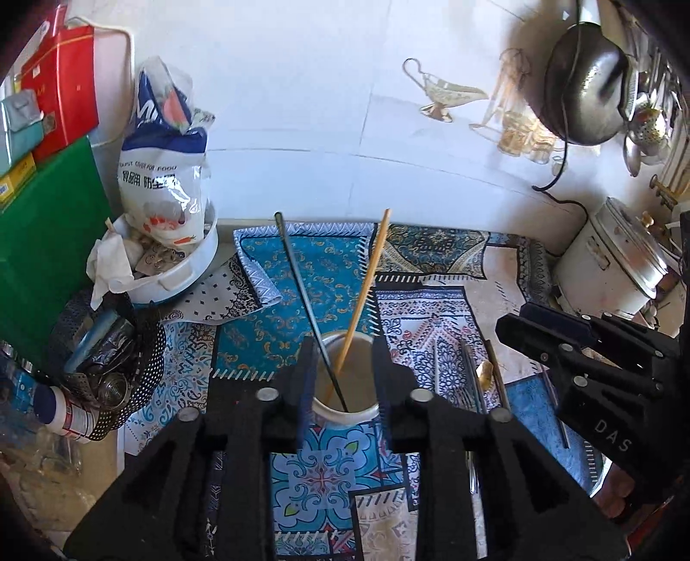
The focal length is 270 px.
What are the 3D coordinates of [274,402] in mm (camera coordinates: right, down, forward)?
(-24, 41, 78)

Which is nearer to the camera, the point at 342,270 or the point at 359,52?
the point at 359,52

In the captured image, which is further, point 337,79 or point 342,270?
point 342,270

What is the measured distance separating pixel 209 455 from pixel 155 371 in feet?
0.795

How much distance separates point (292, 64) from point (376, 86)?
0.360 ft

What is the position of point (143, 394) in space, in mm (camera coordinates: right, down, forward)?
(-227, 131, 212)

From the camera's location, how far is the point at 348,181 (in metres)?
0.382

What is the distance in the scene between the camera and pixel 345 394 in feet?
0.852

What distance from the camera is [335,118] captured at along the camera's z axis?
1.000 feet

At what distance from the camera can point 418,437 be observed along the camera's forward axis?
6.7cm

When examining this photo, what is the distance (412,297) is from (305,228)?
0.202 metres

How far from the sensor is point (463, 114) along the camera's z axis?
298mm

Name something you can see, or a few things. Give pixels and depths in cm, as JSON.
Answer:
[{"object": "pale wooden chopstick", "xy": [365, 294], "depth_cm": 24.2}, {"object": "glossy white ceramic cup", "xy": [345, 414], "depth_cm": 20.2}]

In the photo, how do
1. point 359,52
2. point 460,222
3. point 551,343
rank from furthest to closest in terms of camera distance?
point 460,222, point 359,52, point 551,343

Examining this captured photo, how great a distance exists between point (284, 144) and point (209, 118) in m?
0.122

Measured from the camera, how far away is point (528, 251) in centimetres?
48.6

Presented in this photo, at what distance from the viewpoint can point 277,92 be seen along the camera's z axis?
268 mm

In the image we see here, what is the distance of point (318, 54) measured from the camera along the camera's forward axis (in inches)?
9.23
